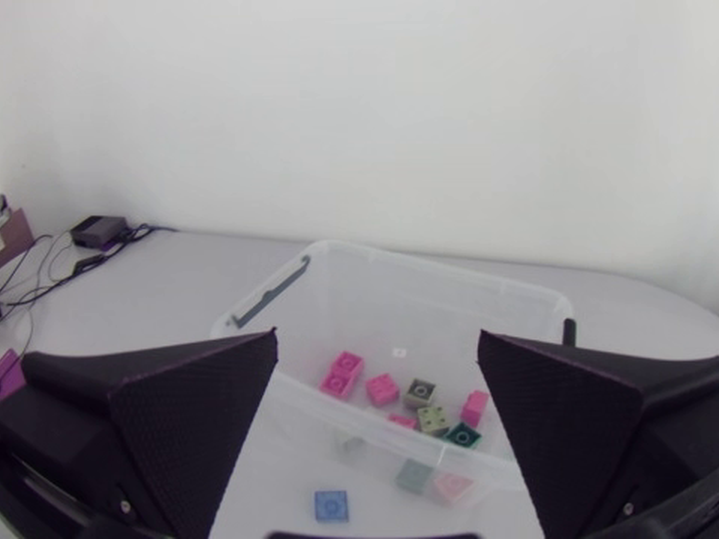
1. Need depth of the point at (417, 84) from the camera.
51 centimetres
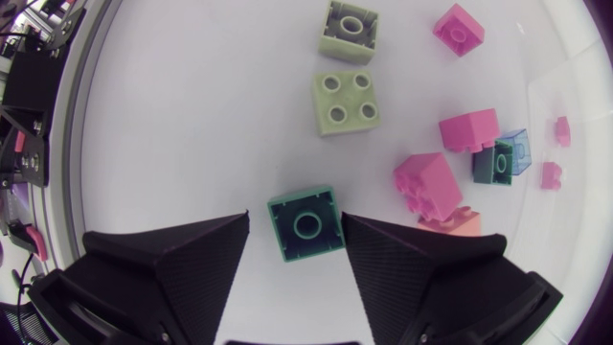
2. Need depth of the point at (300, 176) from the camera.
12 centimetres
